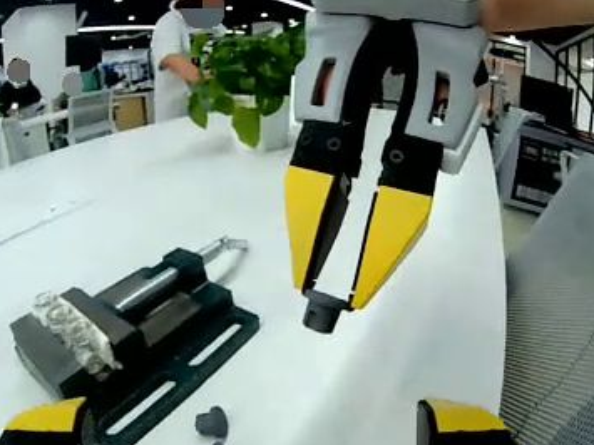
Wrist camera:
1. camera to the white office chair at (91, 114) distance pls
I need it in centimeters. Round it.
282 cm.
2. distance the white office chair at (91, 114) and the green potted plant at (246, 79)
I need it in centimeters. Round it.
273 cm.
